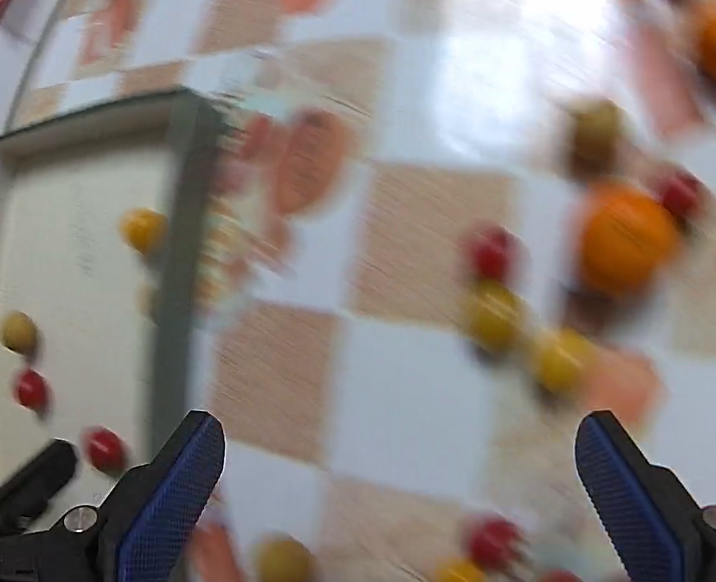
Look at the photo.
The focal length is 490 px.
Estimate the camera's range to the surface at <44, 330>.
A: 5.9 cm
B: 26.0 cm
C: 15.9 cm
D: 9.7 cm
B
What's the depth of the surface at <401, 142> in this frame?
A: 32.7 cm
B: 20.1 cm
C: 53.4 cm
B
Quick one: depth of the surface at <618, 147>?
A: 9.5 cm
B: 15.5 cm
B
